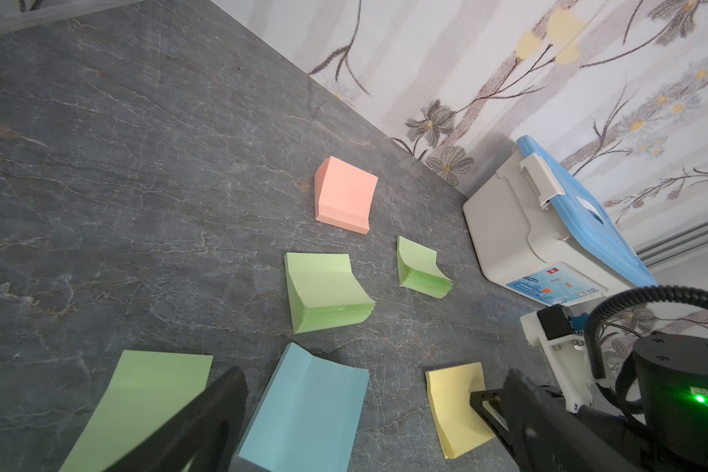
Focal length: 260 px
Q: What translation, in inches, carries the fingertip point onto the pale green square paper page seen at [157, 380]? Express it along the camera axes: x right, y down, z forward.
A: (-5.2, 1.4, 2.7)
